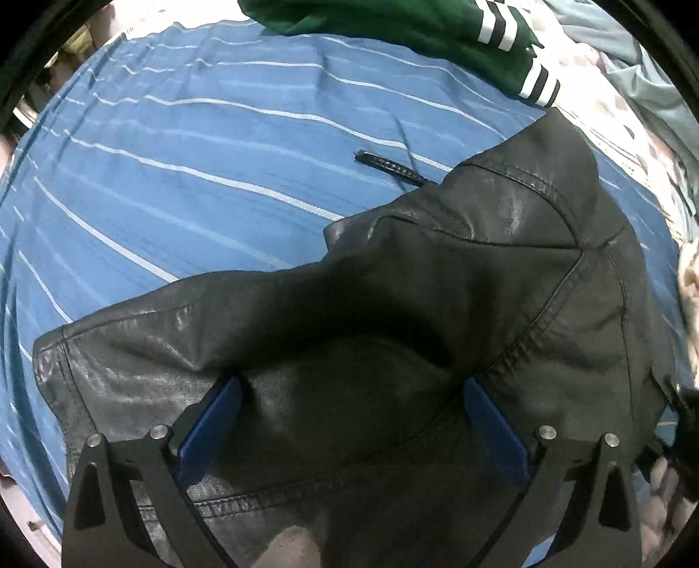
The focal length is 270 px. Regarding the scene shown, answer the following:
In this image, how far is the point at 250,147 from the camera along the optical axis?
0.164 m

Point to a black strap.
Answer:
[388, 168]

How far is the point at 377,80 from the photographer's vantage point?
194mm

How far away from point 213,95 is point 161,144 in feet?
0.228

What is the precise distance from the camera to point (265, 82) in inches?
6.91

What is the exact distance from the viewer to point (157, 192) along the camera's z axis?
153 millimetres

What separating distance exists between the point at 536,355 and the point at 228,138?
0.841 ft

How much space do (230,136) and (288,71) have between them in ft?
0.306

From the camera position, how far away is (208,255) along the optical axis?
0.150m

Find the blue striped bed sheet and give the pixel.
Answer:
(174, 174)

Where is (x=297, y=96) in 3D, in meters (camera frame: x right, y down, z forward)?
(-0.048, -0.169, 0.176)

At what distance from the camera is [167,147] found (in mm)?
160

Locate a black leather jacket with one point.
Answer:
[393,328]

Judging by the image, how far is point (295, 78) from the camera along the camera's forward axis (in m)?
0.177

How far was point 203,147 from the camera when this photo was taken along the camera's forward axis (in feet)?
0.530

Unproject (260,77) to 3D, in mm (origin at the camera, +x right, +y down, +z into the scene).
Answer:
(-89, -206, 177)
